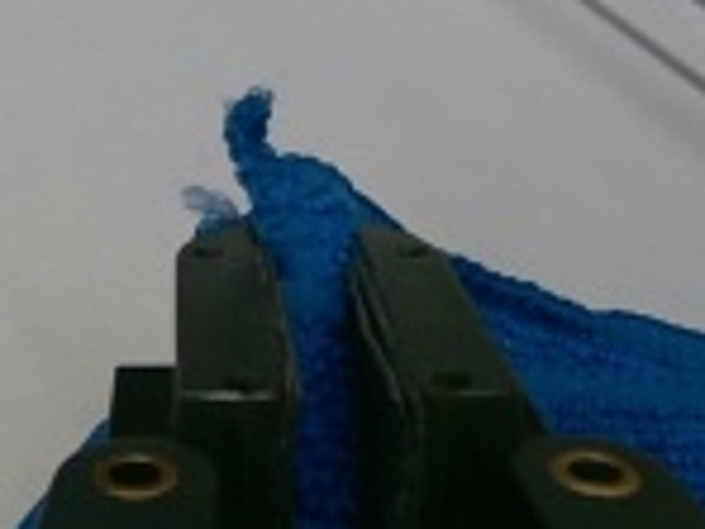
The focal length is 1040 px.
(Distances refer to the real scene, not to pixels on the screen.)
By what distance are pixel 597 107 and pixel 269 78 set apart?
0.226 feet

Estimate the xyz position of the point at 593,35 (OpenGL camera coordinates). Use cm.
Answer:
(5.2, 5.0, -23.5)

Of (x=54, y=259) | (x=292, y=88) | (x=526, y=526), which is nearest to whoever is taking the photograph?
(x=526, y=526)

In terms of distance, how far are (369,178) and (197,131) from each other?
0.04 m

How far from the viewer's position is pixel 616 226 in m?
0.20

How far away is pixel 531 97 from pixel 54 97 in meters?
0.10

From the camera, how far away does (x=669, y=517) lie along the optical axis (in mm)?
69

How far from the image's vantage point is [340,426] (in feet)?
0.32

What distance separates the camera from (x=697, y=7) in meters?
0.24

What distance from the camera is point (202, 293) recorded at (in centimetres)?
9.5

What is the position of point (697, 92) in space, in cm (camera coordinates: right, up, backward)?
(7.1, 3.6, -22.6)

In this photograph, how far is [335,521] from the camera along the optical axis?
9.3 centimetres

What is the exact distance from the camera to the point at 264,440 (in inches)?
3.13

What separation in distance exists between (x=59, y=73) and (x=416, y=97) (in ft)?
0.26

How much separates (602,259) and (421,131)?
45 millimetres

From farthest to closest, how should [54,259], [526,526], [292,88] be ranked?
1. [292,88]
2. [54,259]
3. [526,526]

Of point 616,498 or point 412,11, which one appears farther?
point 412,11

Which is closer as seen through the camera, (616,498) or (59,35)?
(616,498)

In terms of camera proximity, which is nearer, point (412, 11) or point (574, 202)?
point (574, 202)

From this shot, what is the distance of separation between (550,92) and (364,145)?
0.138ft

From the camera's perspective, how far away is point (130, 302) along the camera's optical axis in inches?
7.48

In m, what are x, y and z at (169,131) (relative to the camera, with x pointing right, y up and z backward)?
(-0.039, 0.028, -0.214)

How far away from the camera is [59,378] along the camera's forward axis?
180 millimetres
